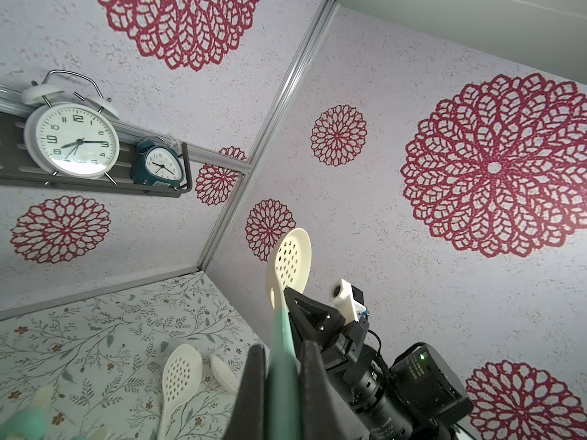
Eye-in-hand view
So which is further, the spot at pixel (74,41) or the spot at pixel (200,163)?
the spot at pixel (200,163)
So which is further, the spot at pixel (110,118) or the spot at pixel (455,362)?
the spot at pixel (455,362)
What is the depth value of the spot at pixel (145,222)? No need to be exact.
66 centimeters
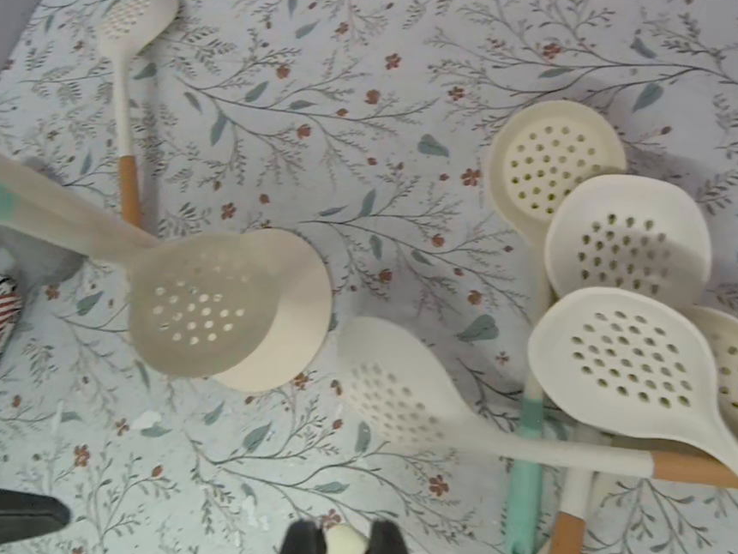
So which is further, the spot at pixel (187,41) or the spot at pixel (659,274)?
the spot at pixel (187,41)
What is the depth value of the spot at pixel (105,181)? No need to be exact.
62 centimeters
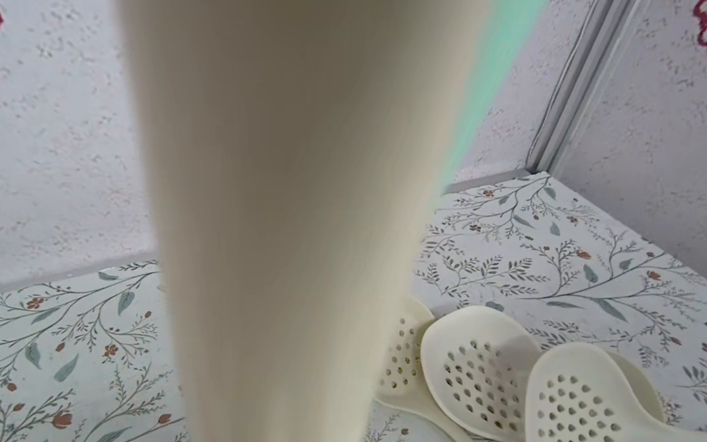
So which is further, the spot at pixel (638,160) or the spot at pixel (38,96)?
the spot at pixel (638,160)
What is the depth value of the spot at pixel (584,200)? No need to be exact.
69 centimeters
